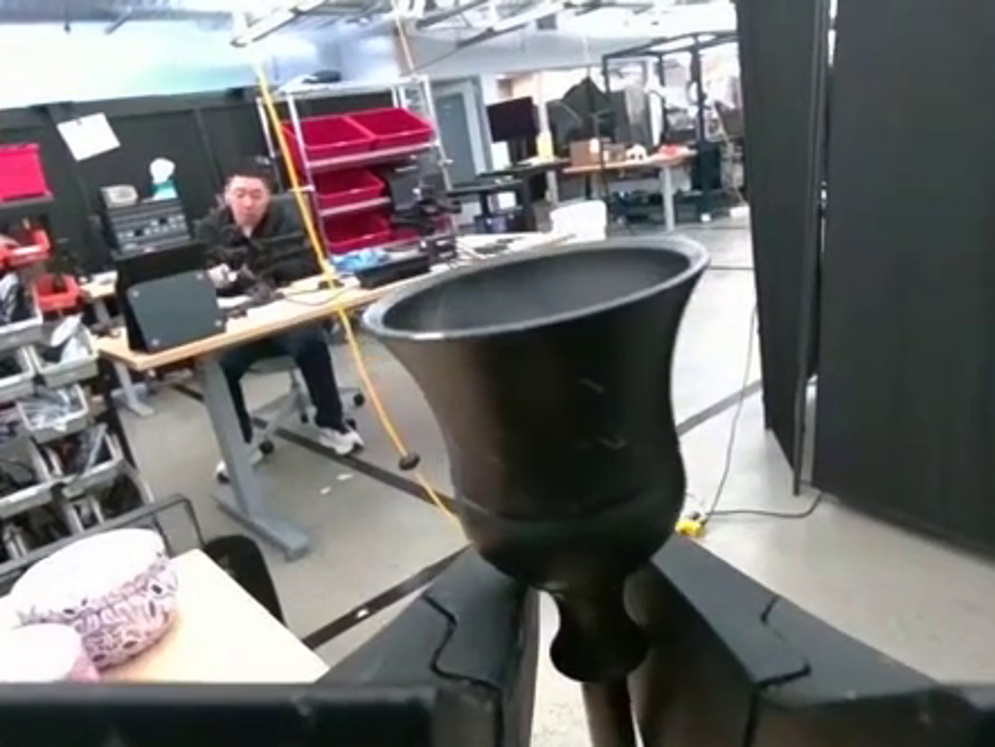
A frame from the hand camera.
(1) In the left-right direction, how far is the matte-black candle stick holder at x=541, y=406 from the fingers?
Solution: 0.6 centimetres left
